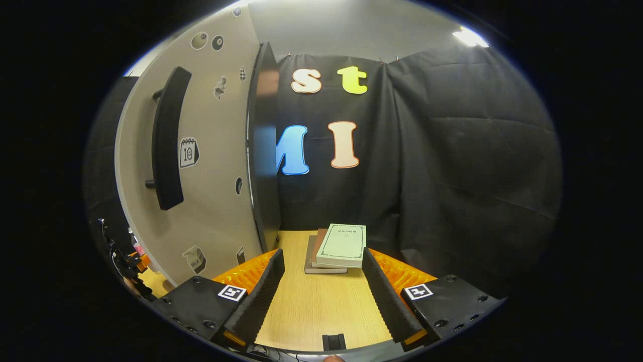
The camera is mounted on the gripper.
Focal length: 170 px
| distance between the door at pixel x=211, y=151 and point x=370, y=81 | 99.9 cm. |
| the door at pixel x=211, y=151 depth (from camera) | 20.9 cm. |
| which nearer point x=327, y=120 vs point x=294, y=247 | Point x=294, y=247. |
